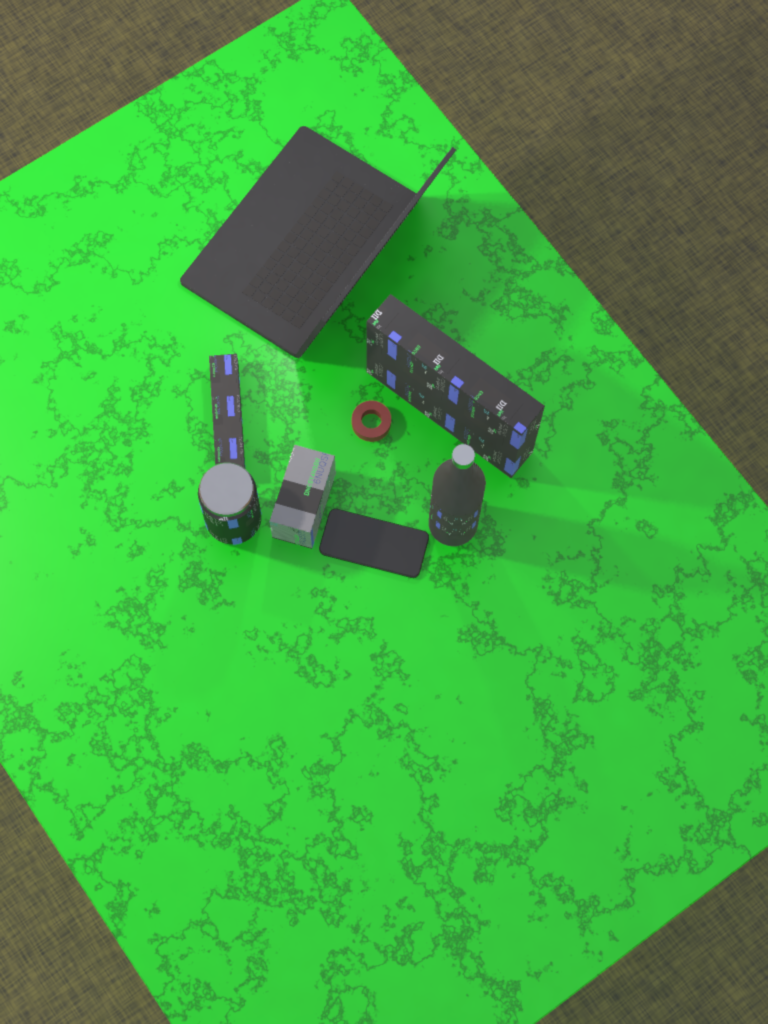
<question>Checking: how far is the bottle at pixel <456, 498> from my camera right now? Roughly is fine. Say it as you would aloud.</question>
<answer>two hundred forty-seven centimetres</answer>
<question>Please tell me the depth of the box at pixel <452, 386> as seen from the camera. Roughly is fine. Say it as you would aloud.</question>
<answer>two hundred fifty-five centimetres</answer>
<question>In this picture, how far from the camera is the spot at <255, 287>? Roughly is fine. Say it as you would aloud.</question>
<answer>two hundred seventy-eight centimetres</answer>
<question>What's the camera's distance to the spot at <372, 753>? Roughly is fine. Say it as you would aloud.</question>
<answer>two hundred fifty-six centimetres</answer>
<question>Range to the spot at <139, 786>? Roughly is fine. Say it as you would aloud.</question>
<answer>two hundred fifty-four centimetres</answer>
<question>Could you estimate how far the spot at <590, 816> is from the camera? Roughly is fine. Say it as you would aloud.</question>
<answer>two hundred fifty-four centimetres</answer>
<question>How far is the spot at <188, 737> from where the picture was taken? Roughly is fine. Say it as you would aloud.</question>
<answer>two hundred fifty-seven centimetres</answer>
<question>Taking 500 centimetres as the threshold, is the spot at <594, 621> beyond it from the camera? (yes/no)</question>
<answer>no</answer>
